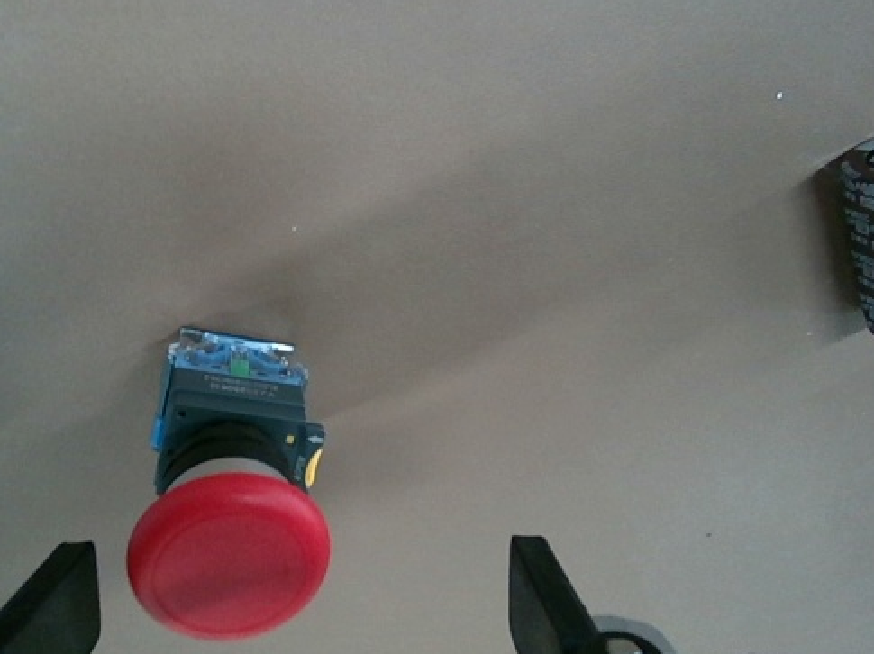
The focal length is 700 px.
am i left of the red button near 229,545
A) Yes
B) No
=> B)
